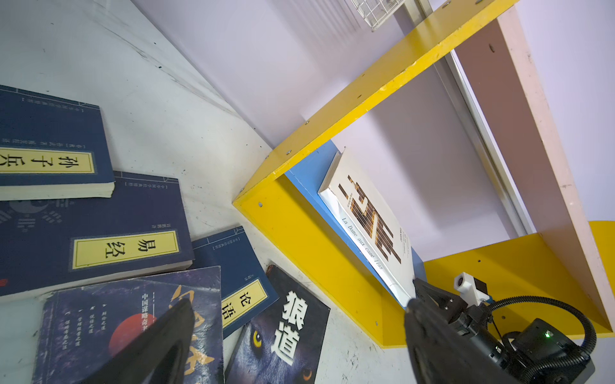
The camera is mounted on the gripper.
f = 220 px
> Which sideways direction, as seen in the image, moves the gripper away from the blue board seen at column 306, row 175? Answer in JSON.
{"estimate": "left"}
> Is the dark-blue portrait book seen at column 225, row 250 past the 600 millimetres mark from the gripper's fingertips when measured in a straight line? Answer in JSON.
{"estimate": false}
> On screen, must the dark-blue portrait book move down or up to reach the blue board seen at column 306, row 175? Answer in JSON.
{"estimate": "up"}
